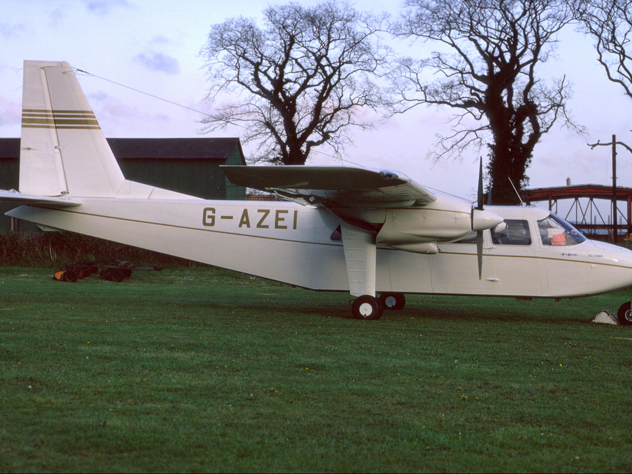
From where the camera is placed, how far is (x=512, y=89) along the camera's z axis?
33788mm

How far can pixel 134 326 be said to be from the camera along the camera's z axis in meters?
9.90

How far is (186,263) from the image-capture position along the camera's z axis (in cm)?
2948

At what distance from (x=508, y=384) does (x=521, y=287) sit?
6817 millimetres

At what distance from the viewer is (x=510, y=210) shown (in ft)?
43.5

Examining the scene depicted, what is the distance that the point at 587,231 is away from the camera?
39794mm

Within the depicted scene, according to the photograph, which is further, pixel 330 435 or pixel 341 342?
pixel 341 342

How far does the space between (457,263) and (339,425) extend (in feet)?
28.8

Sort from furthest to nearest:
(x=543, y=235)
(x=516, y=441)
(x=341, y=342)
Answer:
(x=543, y=235)
(x=341, y=342)
(x=516, y=441)

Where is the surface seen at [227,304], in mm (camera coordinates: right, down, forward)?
(-2210, 1692, 14778)

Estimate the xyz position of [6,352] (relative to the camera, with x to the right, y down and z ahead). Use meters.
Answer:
(-3.70, 1.38, 7.08)

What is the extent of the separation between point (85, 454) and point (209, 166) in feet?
123

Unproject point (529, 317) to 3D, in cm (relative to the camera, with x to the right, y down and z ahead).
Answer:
(505, 190, 1407)

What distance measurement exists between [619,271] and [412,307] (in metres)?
5.05

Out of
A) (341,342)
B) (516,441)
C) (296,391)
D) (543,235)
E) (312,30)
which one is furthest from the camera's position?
(312,30)

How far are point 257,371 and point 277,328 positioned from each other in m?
3.59

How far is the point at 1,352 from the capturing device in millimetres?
7056

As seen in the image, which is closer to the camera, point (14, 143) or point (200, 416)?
point (200, 416)

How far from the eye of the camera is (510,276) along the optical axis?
1284 centimetres

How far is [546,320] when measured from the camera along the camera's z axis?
43.8ft

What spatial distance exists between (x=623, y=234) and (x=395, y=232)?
123 feet

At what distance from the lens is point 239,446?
4178mm

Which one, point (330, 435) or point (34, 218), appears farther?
point (34, 218)
